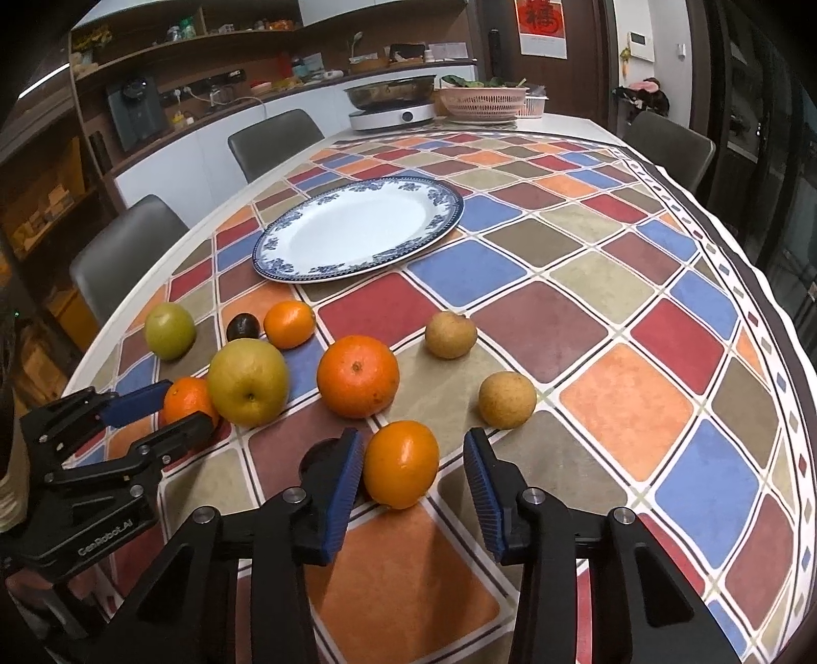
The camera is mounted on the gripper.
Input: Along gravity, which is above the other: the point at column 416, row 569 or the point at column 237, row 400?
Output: The point at column 237, row 400.
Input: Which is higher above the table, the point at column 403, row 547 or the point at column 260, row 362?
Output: The point at column 260, row 362.
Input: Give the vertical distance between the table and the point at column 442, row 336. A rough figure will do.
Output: 2 centimetres.
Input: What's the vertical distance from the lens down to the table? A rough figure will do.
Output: 14 centimetres.
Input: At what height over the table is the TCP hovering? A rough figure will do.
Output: 2 centimetres.
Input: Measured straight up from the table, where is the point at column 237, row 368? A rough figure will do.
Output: 4 centimetres.
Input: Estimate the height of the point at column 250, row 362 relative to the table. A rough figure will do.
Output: 4 centimetres.
